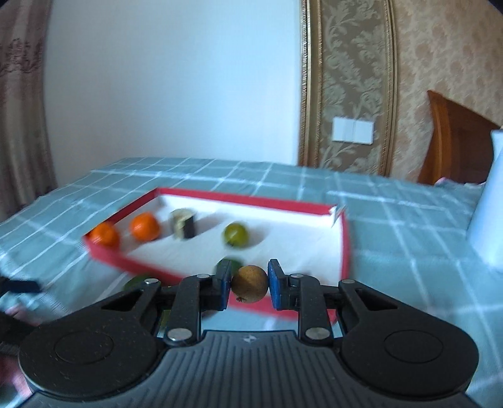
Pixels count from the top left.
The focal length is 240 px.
**Width of the green oval fruit located at (234, 233) greater than 2 cm?
[A] No
[B] Yes**
B

**Can you tell how far the small brown round fruit located at (250, 282) is from the camera?
[A] 33.7 cm
[B] 20.6 cm
[C] 7.7 cm
[D] 12.6 cm**
D

**What's the depth of the green oval fruit located at (234, 233) in this frame?
[A] 13.6 cm
[B] 28.3 cm**
B

**Please give distance of the green oval fruit located at (234, 233) from the small brown round fruit located at (250, 282).
[A] 29.4 cm
[B] 8.6 cm
[C] 15.9 cm
[D] 54.2 cm**
C

